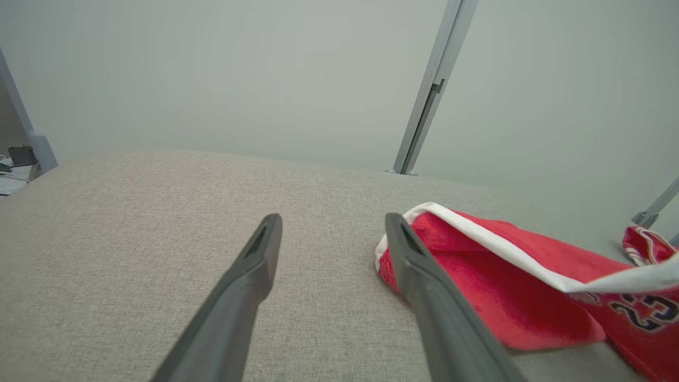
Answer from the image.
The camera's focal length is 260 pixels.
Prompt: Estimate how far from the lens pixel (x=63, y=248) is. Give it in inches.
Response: Depth: 8.7in.

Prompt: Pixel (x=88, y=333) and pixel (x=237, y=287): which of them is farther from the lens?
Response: Pixel (x=88, y=333) lies farther out.

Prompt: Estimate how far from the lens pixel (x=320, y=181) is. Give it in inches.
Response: About 15.5in from the camera.

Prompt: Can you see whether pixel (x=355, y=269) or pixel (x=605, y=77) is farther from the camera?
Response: It would be pixel (x=605, y=77).

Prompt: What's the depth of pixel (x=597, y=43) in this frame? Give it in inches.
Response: Somewhere near 23.9in.

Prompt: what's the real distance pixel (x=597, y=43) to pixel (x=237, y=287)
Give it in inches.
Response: Estimated: 38.0in.

